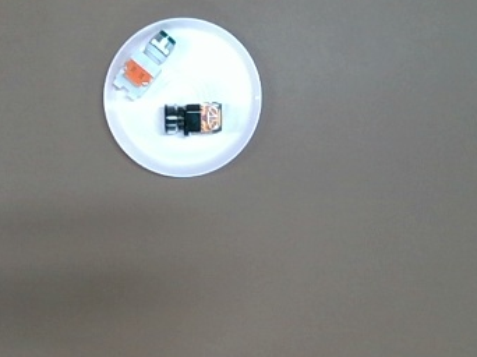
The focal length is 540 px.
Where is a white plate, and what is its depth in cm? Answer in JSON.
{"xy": [184, 158], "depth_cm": 64.8}
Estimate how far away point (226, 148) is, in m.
0.644
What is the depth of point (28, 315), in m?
0.679
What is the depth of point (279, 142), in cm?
65.0
